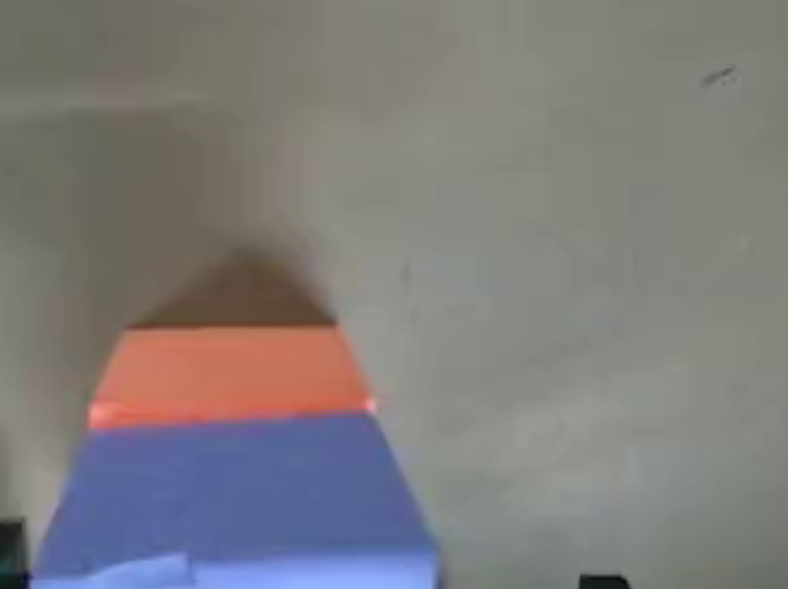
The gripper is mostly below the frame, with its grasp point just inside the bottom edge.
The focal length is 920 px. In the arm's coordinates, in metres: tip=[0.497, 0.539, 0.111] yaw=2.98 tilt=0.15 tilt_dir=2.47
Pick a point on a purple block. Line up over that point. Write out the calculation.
Purple block: at (233, 587)
Going straight down, the gripper lands at: (314, 582)
Error right in the picture ≈ -0.012 m
Error up in the picture ≈ 0.018 m
Picture right, in the arm's axes = (cos(yaw), sin(yaw)) = (cos(2.98), sin(2.98)) = (-0.987, 0.161)
Picture up, in the arm's axes = (-sin(yaw), cos(yaw)) = (-0.161, -0.987)
Move = error right × picture right + error up × picture up = -0.012 × (-0.987, 0.161) + 0.018 × (-0.161, -0.987) = (0.009, -0.020) m
Goal = tip + move = (0.497, 0.539) + (0.009, -0.020) = (0.506, 0.519) m
Length of the move = √(0.009² + (-0.020)²) = 0.022 m
Lined up before moving (within 0.02 m)? 0.022 ≥ 0.02, so no
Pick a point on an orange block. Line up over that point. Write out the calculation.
Orange block: at (223, 374)
Going straight down, the gripper lands at: (314, 582)
Error right in the picture ≈ -0.015 m
Error up in the picture ≈ 0.020 m
Picture right, in the arm's axes = (cos(yaw), sin(yaw)) = (cos(2.98), sin(2.98)) = (-0.987, 0.161)
Picture up, in the arm's axes = (-sin(yaw), cos(yaw)) = (-0.161, -0.987)
Move = error right × picture right + error up × picture up = -0.015 × (-0.987, 0.161) + 0.020 × (-0.161, -0.987) = (0.012, -0.022) m
Goal = tip + move = (0.497, 0.539) + (0.012, -0.022) = (0.509, 0.517) m
Length of the move = √(0.012² + (-0.022)²) = 0.025 m
Lined up before moving (within 0.02 m)? 0.025 ≥ 0.02, so no
